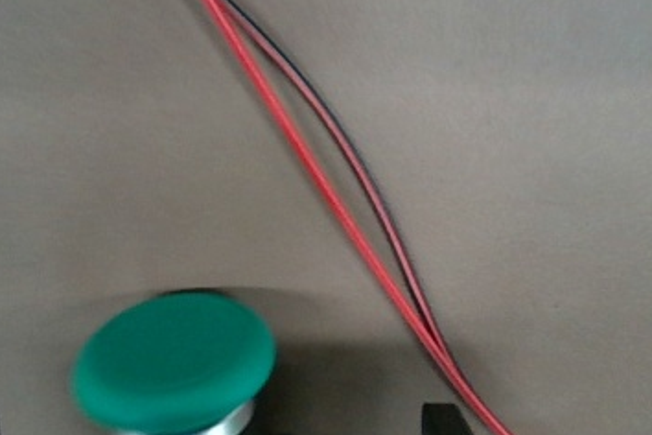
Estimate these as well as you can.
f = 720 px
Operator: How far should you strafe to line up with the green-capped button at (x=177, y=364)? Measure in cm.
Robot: 0.5 centimetres to the left.
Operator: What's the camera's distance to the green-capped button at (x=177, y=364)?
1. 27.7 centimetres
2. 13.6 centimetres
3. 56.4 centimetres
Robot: 2.
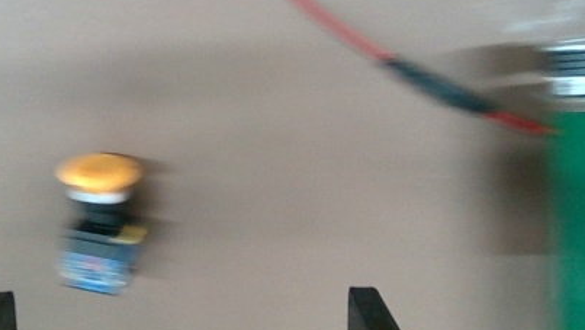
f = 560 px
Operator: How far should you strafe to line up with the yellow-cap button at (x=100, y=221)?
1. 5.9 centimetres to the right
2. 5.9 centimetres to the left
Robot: 2.
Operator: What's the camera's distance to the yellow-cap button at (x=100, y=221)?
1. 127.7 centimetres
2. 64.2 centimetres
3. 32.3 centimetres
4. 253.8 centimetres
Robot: 3.
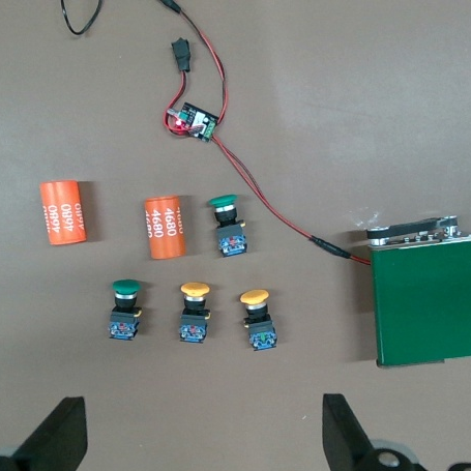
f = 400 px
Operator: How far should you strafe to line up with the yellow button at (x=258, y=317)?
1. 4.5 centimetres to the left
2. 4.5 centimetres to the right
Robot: 2.
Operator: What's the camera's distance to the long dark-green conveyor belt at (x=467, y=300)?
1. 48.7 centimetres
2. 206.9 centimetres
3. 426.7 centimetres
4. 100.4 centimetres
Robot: 1.
